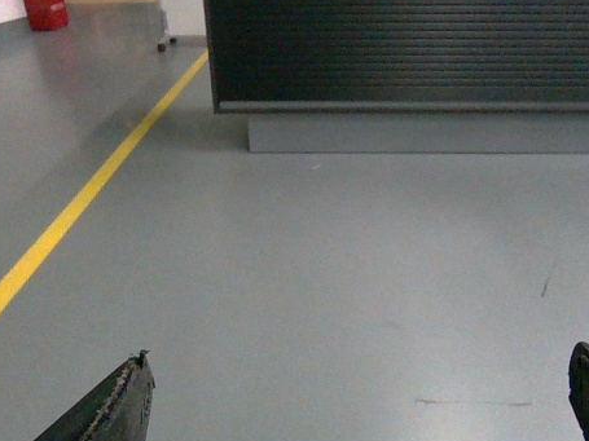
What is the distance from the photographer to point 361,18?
56.58 inches

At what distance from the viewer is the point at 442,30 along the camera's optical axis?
143.8 cm

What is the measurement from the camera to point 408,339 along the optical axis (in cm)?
94.1

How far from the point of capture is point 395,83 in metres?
1.51

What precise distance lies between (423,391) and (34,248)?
943 mm

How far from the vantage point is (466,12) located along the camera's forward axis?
1411mm

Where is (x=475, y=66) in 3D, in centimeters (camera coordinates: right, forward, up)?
(51.3, 147.5, 43.6)

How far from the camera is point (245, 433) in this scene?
76.4cm

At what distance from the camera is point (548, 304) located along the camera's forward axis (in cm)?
102.5

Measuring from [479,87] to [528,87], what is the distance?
142mm

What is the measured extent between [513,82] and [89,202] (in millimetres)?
1235

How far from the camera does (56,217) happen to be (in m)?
1.36

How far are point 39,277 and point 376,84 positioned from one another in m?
1.01

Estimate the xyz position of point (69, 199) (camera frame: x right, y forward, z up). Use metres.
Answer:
(-0.618, 1.456, 0.056)

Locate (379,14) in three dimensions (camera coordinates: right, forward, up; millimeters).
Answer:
(233, 1431, 559)

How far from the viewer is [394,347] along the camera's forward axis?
92.4 cm
